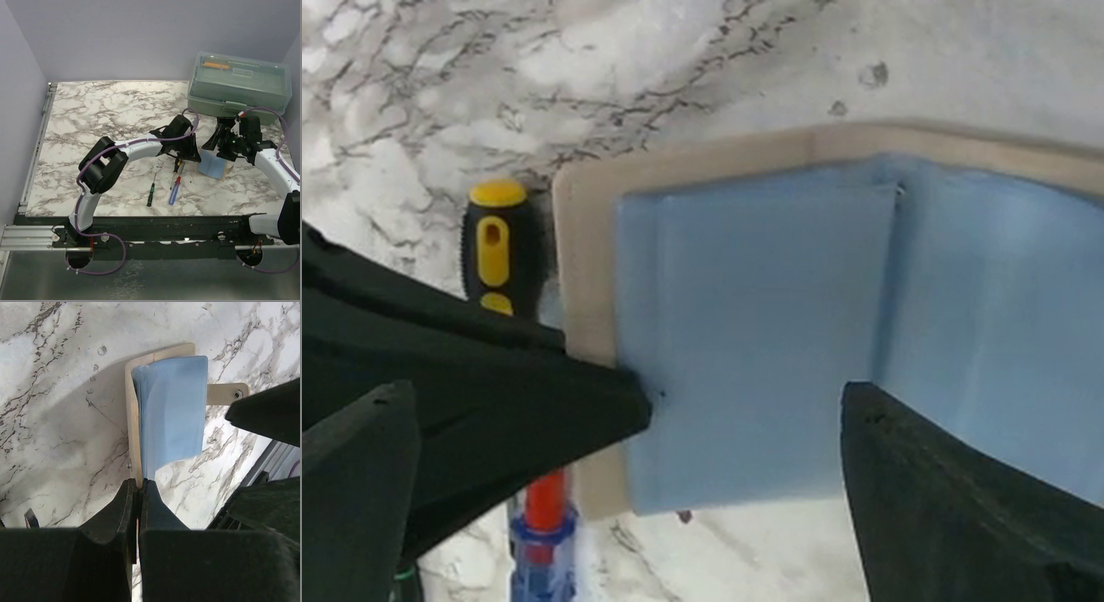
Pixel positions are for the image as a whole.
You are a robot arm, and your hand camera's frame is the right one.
Measured from the camera, the blue credit cards at (762, 337) is 200 millimetres away.
From the viewpoint, point (363, 12) is farther than point (795, 264) by approximately 103 millimetres.
In the comparison between point (389, 369) and point (774, 393), the closer to the camera is point (389, 369).
Measured from the camera, point (682, 211) is 179 millimetres away.
From the lens, point (649, 224) is about 180 millimetres away.
Seen from the camera, point (972, 26) lies at a depth of 193 millimetres.
